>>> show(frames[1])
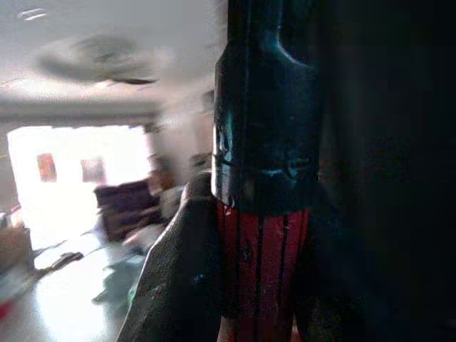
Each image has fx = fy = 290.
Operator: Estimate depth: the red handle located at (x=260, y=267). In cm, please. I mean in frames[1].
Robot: 6.3
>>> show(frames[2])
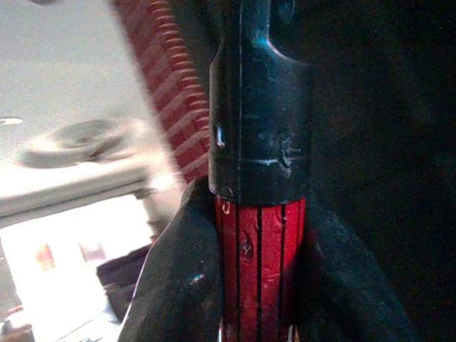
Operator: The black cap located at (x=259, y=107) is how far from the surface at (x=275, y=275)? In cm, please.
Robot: 3.6
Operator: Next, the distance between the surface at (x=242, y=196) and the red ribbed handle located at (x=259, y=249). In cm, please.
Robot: 1.2
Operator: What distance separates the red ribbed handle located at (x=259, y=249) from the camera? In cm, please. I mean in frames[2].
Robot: 6.2
